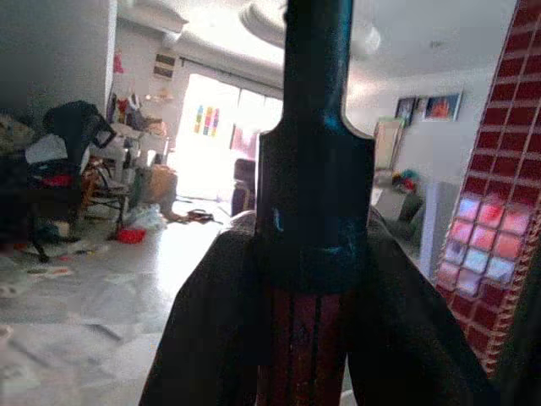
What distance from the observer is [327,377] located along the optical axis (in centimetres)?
7.3

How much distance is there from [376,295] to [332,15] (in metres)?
0.050

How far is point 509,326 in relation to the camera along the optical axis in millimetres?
675

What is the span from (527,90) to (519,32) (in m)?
0.135

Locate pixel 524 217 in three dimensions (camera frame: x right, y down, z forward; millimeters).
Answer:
(489, 27, 667)

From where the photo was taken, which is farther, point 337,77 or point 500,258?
point 500,258

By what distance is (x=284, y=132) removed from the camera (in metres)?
0.063

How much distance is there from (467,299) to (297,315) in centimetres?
82.0

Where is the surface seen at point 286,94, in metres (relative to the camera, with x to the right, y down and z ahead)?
(0.002, -0.020, 0.063)

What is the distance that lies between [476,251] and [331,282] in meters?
0.810

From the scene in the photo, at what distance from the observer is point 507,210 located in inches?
27.35

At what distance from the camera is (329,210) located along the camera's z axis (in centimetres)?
6.1

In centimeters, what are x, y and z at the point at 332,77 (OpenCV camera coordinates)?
(1.0, -2.2, 6.0)

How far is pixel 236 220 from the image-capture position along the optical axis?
0.079 metres

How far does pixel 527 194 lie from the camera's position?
664 mm

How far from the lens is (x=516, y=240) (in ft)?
2.223

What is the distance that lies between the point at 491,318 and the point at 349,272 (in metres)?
0.798

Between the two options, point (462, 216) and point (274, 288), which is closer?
point (274, 288)

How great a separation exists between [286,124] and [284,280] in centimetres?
2.9

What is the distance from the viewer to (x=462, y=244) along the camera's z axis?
2.538ft
